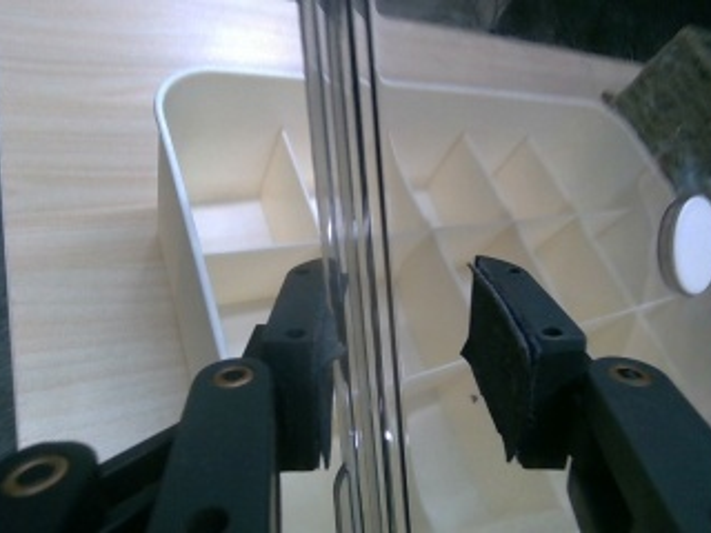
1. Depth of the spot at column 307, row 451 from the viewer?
around 7 centimeters
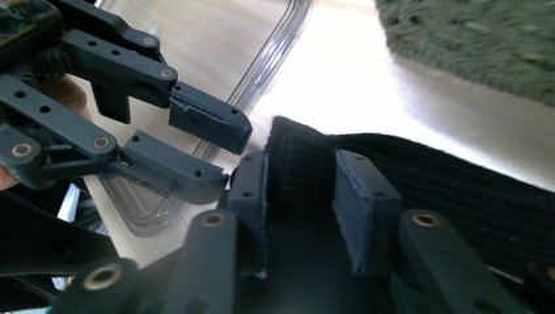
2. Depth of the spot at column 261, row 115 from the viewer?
around 17 centimeters
